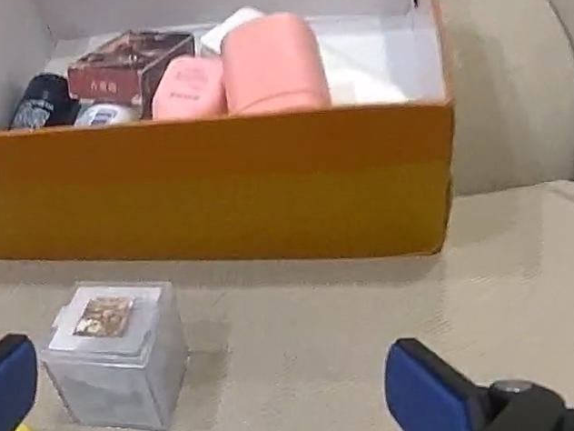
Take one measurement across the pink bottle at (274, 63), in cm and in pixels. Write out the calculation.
True size ≈ 5.1 cm
Endpoints: (223, 68), (320, 59)
Size in pixels = √((320 - 223)² + (68 - 59)²) = 97 px
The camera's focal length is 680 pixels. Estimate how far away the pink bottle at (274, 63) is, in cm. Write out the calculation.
Depth = focal length · true size / size in pixels = 680 · 5.1 / 97 = 35.8 cm
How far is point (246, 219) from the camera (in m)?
0.351
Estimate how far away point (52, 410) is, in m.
0.300
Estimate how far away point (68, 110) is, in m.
0.461
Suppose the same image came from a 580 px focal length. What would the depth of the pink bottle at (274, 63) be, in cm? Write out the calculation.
Depth = focal length · true size / size in pixels = 580 · 5.1 / 97 = 30.5 cm
